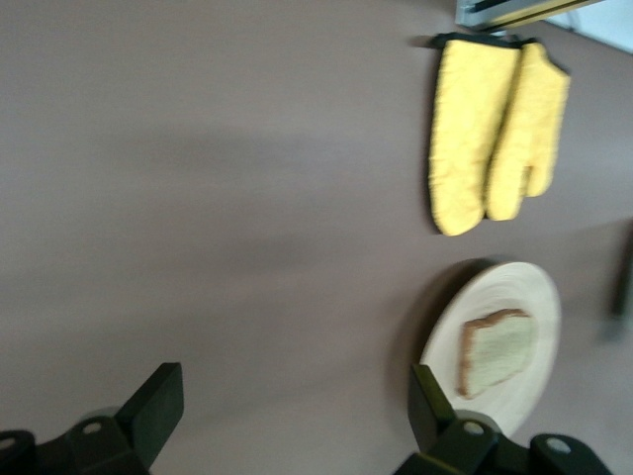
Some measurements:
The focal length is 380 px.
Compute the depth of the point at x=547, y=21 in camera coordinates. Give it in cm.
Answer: About 52.2 cm.
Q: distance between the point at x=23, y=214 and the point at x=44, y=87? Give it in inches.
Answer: About 3.5 in.
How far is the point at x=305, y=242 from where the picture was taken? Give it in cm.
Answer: About 39.5 cm.
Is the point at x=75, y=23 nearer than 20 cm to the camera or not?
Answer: Nope.
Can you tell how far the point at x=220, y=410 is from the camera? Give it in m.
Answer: About 0.381 m.
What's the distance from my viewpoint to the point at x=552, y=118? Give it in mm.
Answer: About 531 mm.
